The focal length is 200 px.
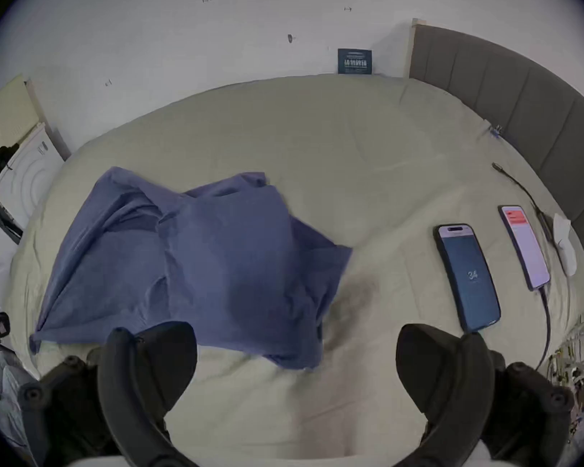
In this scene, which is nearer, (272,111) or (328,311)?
(328,311)

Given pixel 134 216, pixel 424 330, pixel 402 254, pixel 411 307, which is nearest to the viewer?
pixel 424 330

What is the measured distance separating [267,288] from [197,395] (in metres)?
0.146

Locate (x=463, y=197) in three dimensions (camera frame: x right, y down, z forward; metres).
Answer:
(0.285, -0.058, 0.257)

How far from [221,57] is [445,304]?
1.135 m

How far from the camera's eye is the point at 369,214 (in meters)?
0.259

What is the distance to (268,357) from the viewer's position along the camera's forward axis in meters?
0.169

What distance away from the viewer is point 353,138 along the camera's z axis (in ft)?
1.170

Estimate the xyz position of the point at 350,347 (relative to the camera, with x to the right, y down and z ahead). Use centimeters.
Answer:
(5.7, 11.4, 17.8)

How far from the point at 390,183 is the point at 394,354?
0.782 ft

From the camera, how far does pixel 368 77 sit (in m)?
0.645

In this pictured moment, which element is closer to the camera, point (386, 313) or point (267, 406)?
point (267, 406)

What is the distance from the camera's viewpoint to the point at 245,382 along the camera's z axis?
16.6cm

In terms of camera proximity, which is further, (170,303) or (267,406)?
(170,303)

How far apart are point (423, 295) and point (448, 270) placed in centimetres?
5.2

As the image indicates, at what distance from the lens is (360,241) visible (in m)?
0.240

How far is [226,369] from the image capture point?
17.4 cm

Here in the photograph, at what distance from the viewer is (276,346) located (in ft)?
0.543

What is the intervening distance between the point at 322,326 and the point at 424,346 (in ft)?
0.422

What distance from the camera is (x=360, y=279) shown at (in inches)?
8.43

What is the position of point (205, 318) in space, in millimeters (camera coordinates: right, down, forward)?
(-89, 86, 186)

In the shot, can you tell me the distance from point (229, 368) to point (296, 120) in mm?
467

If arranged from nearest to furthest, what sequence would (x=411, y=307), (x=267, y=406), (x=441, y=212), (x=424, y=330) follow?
(x=424, y=330) → (x=267, y=406) → (x=411, y=307) → (x=441, y=212)
